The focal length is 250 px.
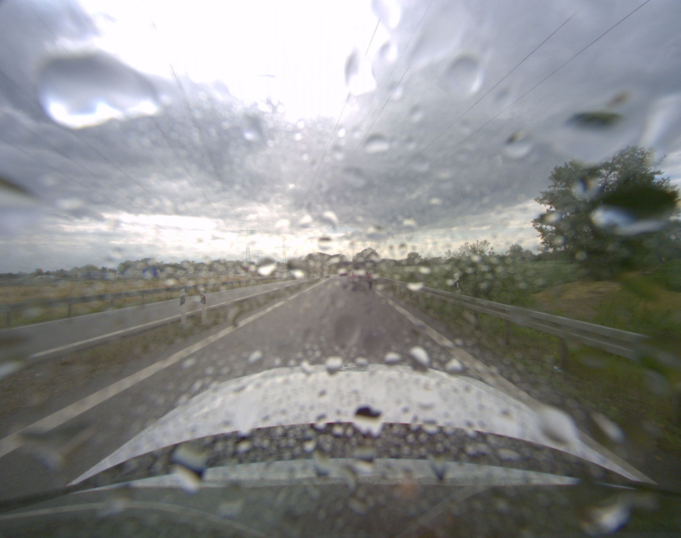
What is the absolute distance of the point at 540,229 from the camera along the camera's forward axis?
56839mm

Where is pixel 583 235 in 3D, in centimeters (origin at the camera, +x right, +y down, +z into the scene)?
(4001, -529, 4286)

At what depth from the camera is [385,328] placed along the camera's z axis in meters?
6.35

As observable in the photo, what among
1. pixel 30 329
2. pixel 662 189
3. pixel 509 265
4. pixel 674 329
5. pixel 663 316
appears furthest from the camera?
pixel 662 189

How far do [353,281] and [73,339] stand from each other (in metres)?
13.5

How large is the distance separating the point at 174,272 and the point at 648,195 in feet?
212

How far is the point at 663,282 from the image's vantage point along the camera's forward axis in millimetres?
29208

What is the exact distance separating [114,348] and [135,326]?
2.74m

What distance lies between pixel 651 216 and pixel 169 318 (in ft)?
226

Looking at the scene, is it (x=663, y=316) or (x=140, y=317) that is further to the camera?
(x=140, y=317)

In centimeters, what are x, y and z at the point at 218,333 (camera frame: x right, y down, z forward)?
(-306, 157, 618)

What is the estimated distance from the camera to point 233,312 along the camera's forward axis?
30.9 feet

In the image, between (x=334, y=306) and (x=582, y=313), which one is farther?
(x=334, y=306)

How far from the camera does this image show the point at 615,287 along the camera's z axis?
31832 millimetres

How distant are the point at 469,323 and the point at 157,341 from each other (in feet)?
24.3

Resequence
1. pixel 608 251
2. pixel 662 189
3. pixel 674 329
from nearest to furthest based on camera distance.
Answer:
pixel 674 329 < pixel 608 251 < pixel 662 189

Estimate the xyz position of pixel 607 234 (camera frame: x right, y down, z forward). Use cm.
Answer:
(4364, -532, 4238)

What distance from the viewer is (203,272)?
23.0 ft

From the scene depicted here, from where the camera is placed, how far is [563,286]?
35.7 metres

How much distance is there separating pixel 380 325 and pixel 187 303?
5.58 m

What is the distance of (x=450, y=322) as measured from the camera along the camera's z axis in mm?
6845

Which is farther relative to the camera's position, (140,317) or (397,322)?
(140,317)

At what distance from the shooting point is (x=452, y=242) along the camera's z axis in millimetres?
7361
